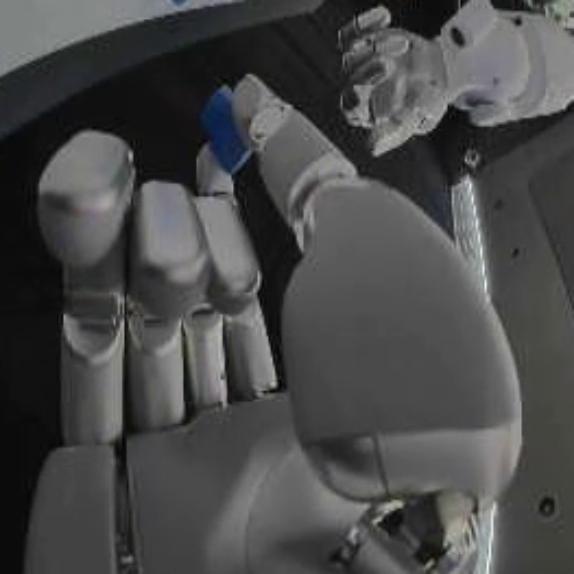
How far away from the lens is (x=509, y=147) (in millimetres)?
2023

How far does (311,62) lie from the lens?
124.7cm

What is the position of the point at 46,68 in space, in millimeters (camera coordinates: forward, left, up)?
(140, 170, 116)

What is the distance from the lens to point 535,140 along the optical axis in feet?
5.92

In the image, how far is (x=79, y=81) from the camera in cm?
18.7

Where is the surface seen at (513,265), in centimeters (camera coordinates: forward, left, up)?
(183.9, -169.3, 6.7)

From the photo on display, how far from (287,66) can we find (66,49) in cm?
115.8

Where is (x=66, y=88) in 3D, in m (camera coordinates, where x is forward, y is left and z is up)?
(0.179, 0.185, 0.126)

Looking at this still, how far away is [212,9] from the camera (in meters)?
0.26

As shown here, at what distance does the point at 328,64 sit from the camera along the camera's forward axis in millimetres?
1350

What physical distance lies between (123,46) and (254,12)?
0.803 feet

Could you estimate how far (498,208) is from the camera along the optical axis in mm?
2063

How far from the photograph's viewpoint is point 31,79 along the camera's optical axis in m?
0.13

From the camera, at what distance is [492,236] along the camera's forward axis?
2072mm
